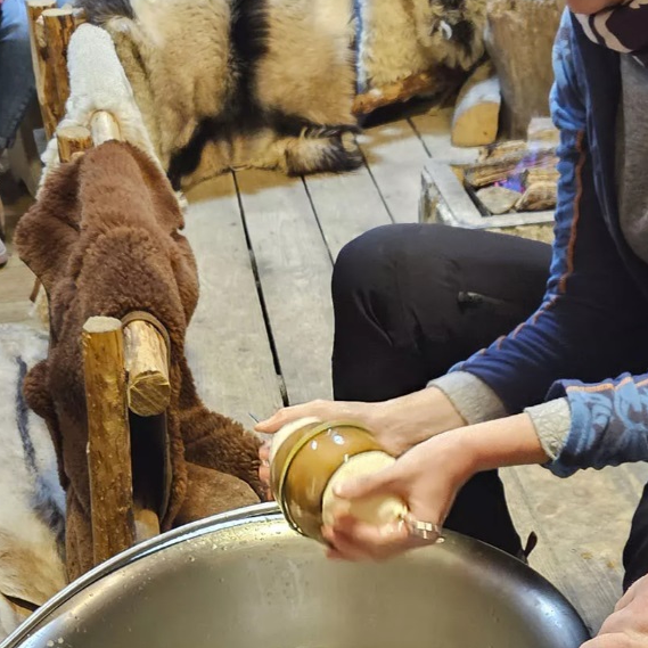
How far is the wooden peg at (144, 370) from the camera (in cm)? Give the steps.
Edges: (145, 313), (149, 416)
Physical size: about 10.9 cm
Apparent size = sqrt((149 - 145)^2 + (416 - 313)^2) = 103 px
Focal length: about 1200 px
Depth = focal length * physical size / apparent size = 1200 * 10.9 / 103 = 127.0 cm
